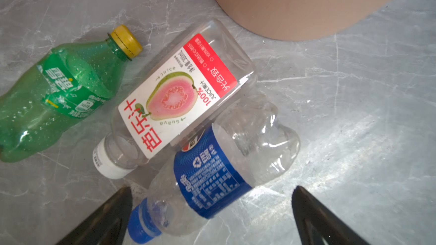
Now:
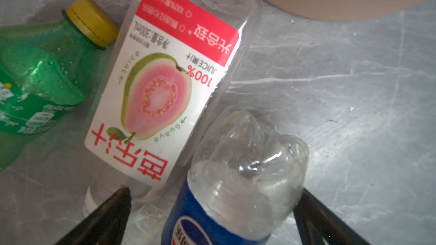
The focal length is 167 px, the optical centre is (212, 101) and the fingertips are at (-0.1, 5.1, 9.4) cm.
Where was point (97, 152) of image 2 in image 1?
[123, 115]
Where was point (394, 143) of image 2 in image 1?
[339, 125]
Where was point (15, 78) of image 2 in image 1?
[75, 75]
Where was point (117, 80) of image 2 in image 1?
[155, 78]
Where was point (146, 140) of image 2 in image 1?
[155, 121]
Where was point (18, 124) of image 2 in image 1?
[71, 108]
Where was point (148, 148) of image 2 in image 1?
[154, 126]
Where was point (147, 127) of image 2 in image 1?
[159, 113]
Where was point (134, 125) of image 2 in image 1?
[152, 108]
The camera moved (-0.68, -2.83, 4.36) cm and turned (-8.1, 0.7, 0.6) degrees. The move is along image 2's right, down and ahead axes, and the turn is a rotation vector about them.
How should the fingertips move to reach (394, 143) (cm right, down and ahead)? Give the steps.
Same point in image 1: (339, 125)
Lens distortion: small
Without the rotation = (339, 125) rotated by (8.1, -0.7, -0.6) degrees = (335, 100)
Shift in x = 335 - 394 = -59 px
Pixels from centre = 335 - 212 = 123 px
Depth = (focal length * move right - pixels from centre * move ahead) / shift = (167 * (-0.68) - 123 * 4.36) / (-59) = (-113.56 - 536.28) / (-59) = -649.84 / (-59) = 11.0 cm
Right of the camera: about 12.1 cm
Down from the camera: about 2.6 cm
Offset = (right, down, depth) - fingertips = (12.1, 2.6, 11.0) - (-0.1, 5.1, 9.4) = (12.2, -2.5, 1.6) cm
Between the fingers? no
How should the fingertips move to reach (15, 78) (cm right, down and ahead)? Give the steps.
Same point in image 1: (75, 75)
Lens distortion: small
Without the rotation = (75, 75) rotated by (8.1, -0.7, -0.6) degrees = (67, 51)
Shift in x = 67 - 15 = 52 px
Pixels from centre = 67 - 212 = -145 px
Depth = (focal length * move right - pixels from centre * move ahead) / shift = (167 * (-0.68) - (-145) * 4.36) / 52 = (-113.56 - (-632.2)) / 52 = 518.64 / 52 = 10.0 cm
Right of the camera = (x - centre x) * depth / focal length = (15 - 212) * 10.0 / 167 = -11.8 cm
Down from the camera = (y - centre y) * depth / focal length = (78 - 101) * 10.0 / 167 = -1.4 cm
Offset = (right, down, depth) - fingertips = (-11.8, -1.4, 10.0) - (-0.1, 5.1, 9.4) = (-11.7, -6.5, 0.6) cm
Between the fingers? no
